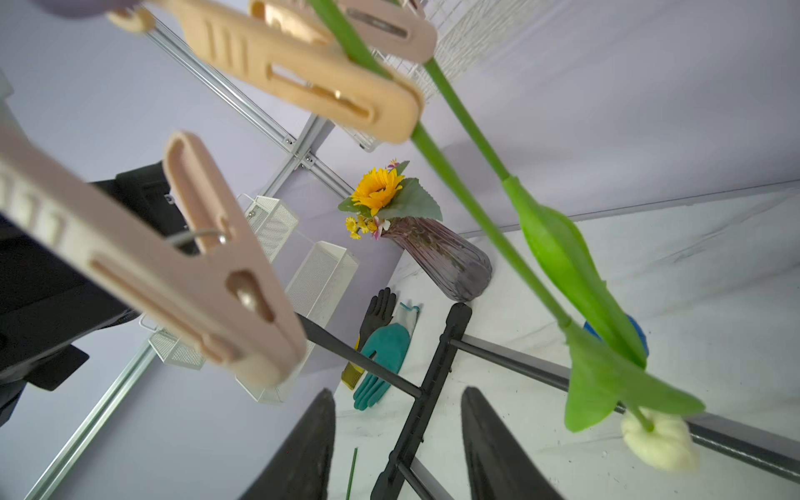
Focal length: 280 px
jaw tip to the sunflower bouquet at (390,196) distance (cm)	30.7
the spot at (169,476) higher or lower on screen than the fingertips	lower
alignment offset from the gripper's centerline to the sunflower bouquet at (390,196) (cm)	1.0 to the left / 2.9 down
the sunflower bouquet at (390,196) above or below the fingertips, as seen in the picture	above
